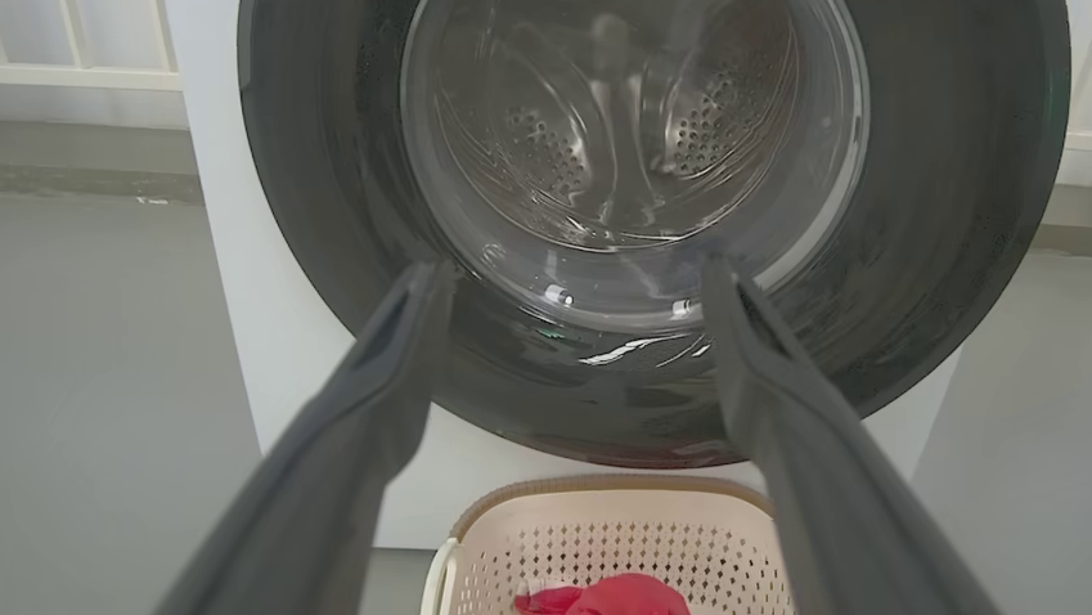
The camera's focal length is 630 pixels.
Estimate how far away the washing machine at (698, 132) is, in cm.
40.9
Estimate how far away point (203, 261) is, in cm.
111.3
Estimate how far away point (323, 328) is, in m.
0.51
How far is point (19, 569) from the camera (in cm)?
59.8
